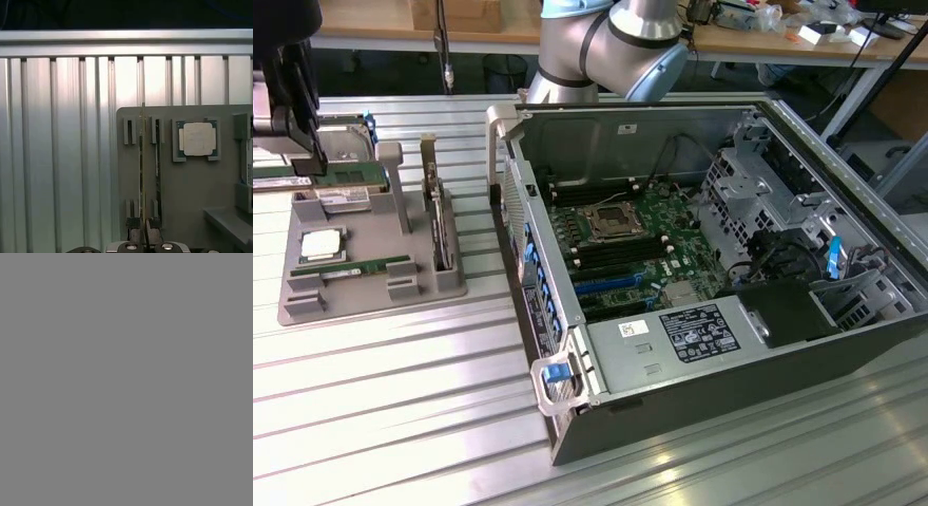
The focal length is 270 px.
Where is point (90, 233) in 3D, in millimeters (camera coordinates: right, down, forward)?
(-50, 149, 365)

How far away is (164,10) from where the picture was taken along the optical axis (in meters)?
1.227

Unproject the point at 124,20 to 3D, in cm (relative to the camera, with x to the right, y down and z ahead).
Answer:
(-0.7, -47.0, 122.2)

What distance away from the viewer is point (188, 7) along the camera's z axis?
1232 mm

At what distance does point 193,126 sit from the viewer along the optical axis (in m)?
0.354

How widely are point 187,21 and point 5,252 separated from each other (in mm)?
1166

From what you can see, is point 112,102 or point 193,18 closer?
point 112,102

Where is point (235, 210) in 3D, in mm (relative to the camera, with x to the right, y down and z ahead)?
(151, 116, 364)

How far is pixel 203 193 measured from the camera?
0.364 m

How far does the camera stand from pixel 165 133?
0.362 meters

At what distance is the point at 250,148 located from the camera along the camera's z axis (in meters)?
0.334

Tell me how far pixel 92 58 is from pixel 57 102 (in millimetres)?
76

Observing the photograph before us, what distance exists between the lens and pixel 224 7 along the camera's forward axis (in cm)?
123.9

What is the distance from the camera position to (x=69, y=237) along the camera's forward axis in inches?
14.32

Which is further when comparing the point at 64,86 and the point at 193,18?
the point at 193,18

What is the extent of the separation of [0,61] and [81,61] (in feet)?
0.359

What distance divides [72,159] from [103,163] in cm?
4.3

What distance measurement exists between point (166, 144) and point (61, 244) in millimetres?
201

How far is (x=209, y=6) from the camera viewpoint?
1236 mm
